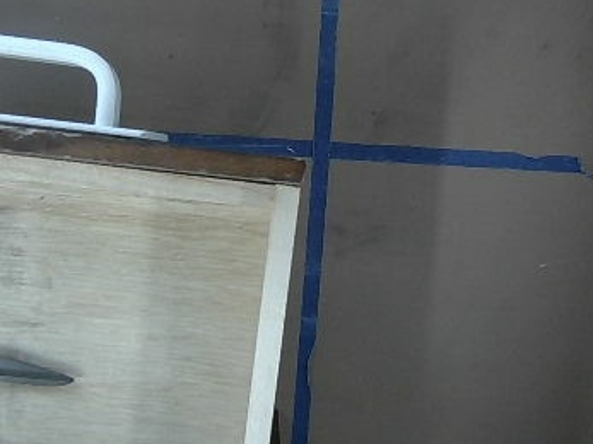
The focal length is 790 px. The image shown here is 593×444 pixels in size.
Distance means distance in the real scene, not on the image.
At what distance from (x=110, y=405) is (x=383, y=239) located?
193 millimetres

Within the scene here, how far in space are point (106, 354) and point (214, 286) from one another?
0.057 meters

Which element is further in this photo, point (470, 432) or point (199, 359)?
point (470, 432)

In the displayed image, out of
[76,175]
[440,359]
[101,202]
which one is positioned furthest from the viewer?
[440,359]

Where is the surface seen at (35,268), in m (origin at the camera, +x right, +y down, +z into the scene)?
(-0.115, 0.021, 0.349)

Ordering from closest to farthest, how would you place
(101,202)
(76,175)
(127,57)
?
1. (76,175)
2. (101,202)
3. (127,57)

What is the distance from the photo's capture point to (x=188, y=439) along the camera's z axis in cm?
36.0

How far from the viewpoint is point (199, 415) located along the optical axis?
1.178 ft

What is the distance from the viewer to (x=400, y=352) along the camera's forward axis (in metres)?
0.488

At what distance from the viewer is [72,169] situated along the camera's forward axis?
28.7cm

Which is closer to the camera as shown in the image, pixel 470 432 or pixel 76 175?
pixel 76 175

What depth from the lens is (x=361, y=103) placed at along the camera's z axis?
18.01 inches

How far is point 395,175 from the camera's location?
0.466m

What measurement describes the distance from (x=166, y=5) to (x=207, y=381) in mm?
213

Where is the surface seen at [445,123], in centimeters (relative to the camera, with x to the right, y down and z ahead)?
(8.6, -5.7, 46.1)

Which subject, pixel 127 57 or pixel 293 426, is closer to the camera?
pixel 127 57

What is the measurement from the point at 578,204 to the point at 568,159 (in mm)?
28

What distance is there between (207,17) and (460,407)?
0.923ft

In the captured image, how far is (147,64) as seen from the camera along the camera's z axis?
449 millimetres

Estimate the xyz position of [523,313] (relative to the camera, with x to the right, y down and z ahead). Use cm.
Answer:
(13.9, 5.6, 48.6)

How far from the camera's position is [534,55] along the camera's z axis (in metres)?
0.455

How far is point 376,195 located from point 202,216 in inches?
5.84

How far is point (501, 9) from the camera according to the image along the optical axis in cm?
45.0
